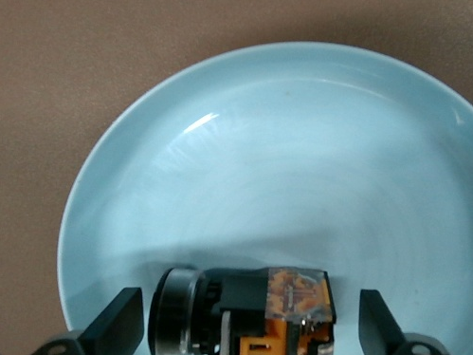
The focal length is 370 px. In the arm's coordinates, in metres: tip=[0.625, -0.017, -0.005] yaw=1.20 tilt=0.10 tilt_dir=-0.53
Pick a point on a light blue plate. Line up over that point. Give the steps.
Light blue plate: at (347, 166)
Spot straight below the gripper: (251, 309)
Error right in the picture ≈ 0.040 m
Error up in the picture ≈ 0.065 m
Picture right, in the arm's axes = (cos(yaw), sin(yaw)) = (cos(1.20), sin(1.20)) = (0.362, 0.932)
Picture up, in the arm's axes = (-sin(yaw), cos(yaw)) = (-0.932, 0.362)
Move = error right × picture right + error up × picture up = 0.040 × (0.362, 0.932) + 0.065 × (-0.932, 0.362) = (-0.046, 0.061) m
Target = tip + move = (0.625, -0.017) + (-0.046, 0.061) = (0.579, 0.044) m
Length of the move = √((-0.046)² + 0.061²) = 0.076 m
Lined up before the move (within 0.02 m)? 0.076 ≥ 0.02, so no
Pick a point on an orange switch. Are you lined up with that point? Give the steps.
Orange switch: at (252, 326)
Spot straight below the gripper: (251, 309)
Error right in the picture ≈ 0.003 m
Error up in the picture ≈ 0.014 m, ignoring height (the point only appears below the landing spot because of the viewpoint)
Picture right, in the arm's axes = (cos(yaw), sin(yaw)) = (cos(1.20), sin(1.20)) = (0.362, 0.932)
Picture up, in the arm's axes = (-sin(yaw), cos(yaw)) = (-0.932, 0.362)
Move = error right × picture right + error up × picture up = 0.003 × (0.362, 0.932) + 0.014 × (-0.932, 0.362) = (-0.012, 0.008) m
Target = tip + move = (0.625, -0.017) + (-0.012, 0.008) = (0.613, -0.009) m
Length of the move = √((-0.012)² + 0.008²) = 0.014 m
Lined up (within 0.02 m)? 0.014 < 0.02, so yes
